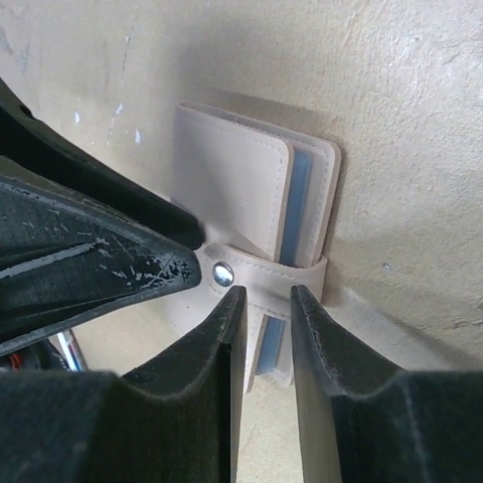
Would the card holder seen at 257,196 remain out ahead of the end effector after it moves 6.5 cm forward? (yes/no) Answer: No
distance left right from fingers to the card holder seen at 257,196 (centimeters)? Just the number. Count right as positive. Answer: -0.4
